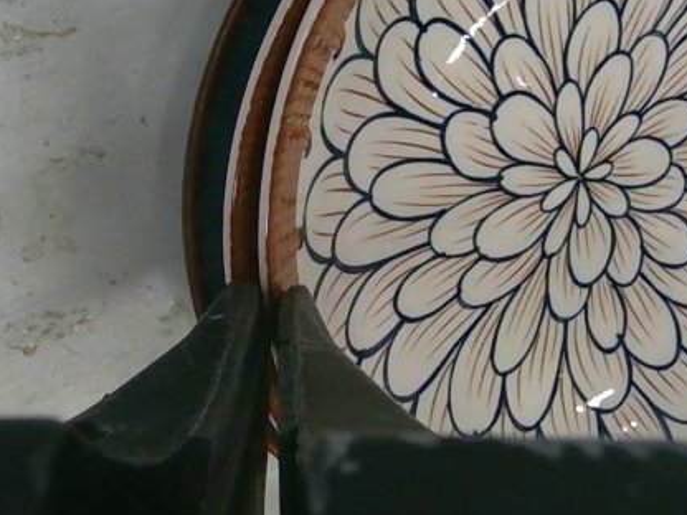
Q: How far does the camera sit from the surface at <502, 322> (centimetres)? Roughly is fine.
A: 21
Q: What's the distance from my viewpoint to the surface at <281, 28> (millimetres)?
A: 131
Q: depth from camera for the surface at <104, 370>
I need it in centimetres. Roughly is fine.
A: 20
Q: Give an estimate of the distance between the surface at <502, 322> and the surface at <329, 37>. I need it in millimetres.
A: 108
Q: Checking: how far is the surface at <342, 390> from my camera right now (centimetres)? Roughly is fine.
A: 9
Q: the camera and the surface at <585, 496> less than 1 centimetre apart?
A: No.
